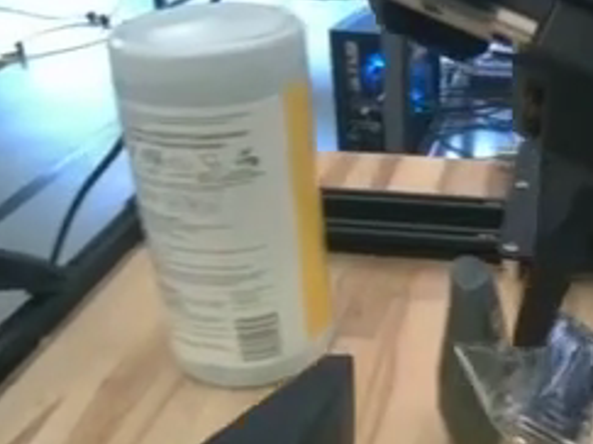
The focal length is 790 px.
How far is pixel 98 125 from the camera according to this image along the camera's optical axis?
3423mm

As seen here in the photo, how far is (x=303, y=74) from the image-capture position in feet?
1.475

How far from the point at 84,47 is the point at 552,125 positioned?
4417 millimetres

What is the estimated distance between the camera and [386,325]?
1.799 feet

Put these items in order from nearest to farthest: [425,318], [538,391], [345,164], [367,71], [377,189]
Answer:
[538,391] < [425,318] < [377,189] < [345,164] < [367,71]

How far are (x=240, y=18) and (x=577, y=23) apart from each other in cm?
30.2

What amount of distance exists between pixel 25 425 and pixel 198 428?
0.105 metres

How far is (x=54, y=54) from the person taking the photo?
4330mm

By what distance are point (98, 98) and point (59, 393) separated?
10.946ft

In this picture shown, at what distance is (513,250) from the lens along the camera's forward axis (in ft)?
1.878

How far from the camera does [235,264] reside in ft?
1.527

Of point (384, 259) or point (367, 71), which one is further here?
point (367, 71)

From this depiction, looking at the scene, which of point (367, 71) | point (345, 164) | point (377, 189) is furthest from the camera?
point (367, 71)

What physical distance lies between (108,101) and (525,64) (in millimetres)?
3639

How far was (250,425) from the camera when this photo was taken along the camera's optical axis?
0.082 metres

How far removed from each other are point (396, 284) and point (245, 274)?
0.162 m

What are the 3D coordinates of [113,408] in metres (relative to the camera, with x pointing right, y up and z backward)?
(-0.109, -0.114, -0.506)

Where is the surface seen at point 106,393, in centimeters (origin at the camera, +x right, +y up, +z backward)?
(-11.6, -10.8, -51.9)

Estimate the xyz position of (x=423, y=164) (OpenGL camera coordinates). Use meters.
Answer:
(0.124, 0.055, -0.760)

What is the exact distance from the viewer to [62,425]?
0.498 metres

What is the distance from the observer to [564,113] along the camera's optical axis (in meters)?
0.174

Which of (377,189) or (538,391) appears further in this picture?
(377,189)

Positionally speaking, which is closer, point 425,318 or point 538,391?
point 538,391
